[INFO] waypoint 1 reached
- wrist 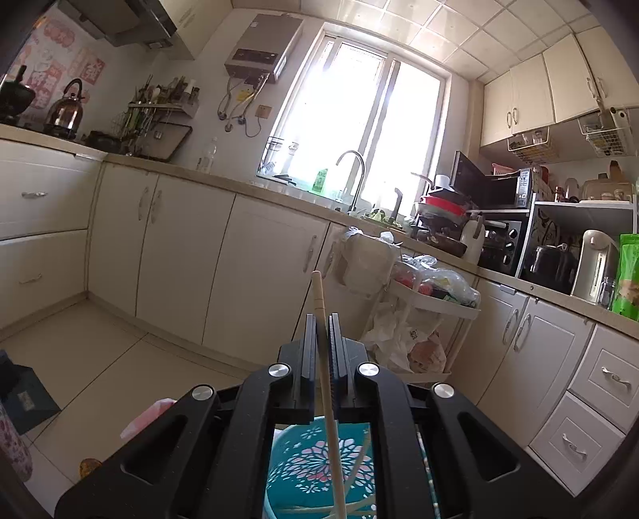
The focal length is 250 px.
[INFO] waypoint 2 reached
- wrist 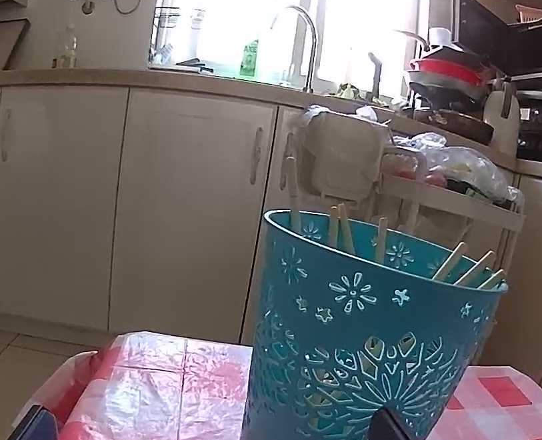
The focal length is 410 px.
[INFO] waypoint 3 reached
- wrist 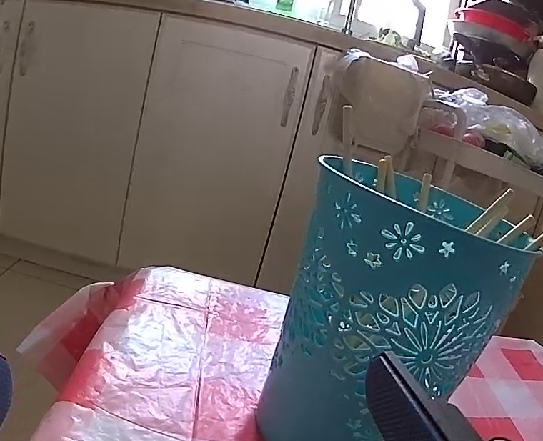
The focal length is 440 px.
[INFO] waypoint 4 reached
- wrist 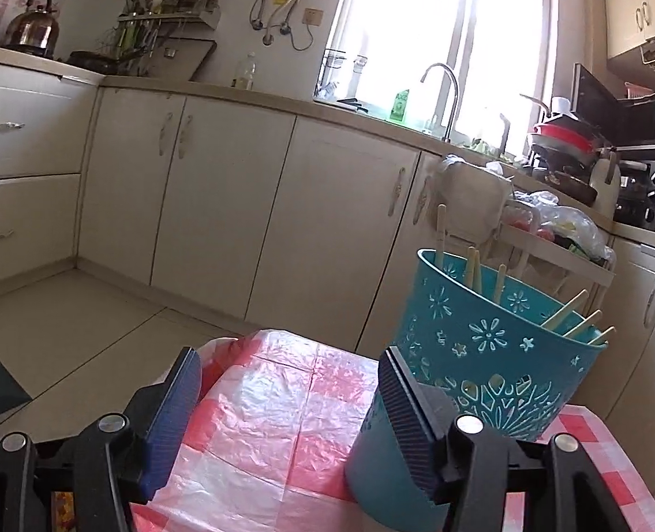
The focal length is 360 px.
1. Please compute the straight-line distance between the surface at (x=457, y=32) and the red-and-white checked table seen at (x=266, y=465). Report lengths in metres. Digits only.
1.89
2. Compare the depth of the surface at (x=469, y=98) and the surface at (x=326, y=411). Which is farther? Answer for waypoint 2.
surface at (x=469, y=98)
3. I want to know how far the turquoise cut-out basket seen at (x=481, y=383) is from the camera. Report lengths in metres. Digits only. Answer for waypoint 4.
0.14
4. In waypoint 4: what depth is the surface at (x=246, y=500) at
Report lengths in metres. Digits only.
0.17
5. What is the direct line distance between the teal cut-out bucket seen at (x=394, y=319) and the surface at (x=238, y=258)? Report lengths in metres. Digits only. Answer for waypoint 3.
0.97
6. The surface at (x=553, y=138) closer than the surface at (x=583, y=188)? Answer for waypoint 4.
no
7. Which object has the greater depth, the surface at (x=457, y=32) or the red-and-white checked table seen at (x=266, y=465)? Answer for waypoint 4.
surface at (x=457, y=32)
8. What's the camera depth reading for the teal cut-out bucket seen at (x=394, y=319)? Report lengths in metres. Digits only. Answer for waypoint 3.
0.18
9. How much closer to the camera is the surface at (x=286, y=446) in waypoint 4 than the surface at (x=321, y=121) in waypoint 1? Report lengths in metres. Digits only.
1.23
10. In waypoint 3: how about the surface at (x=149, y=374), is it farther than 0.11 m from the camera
yes
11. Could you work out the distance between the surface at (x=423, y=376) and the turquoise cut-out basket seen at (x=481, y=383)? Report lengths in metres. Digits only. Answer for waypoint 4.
0.03
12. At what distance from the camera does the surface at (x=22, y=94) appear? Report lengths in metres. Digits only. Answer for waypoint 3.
0.97
